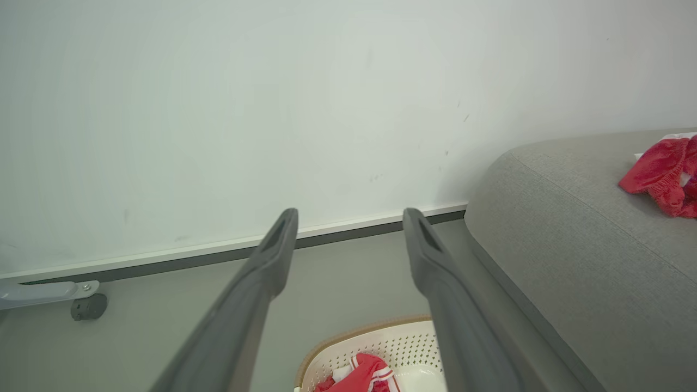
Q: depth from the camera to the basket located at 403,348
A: I'd estimate 47.5 centimeters.
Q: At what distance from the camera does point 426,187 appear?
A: I'd estimate 73.5 centimeters.
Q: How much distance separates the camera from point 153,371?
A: Around 47.2 centimeters.
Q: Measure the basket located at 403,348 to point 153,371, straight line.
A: About 47.0 centimeters apart.
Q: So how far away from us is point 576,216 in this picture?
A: About 43.2 centimeters.
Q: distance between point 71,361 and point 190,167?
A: Looks like 45.7 centimeters.
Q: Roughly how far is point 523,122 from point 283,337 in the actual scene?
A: About 80.2 centimeters apart.
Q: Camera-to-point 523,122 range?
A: 69.4 centimeters or so.
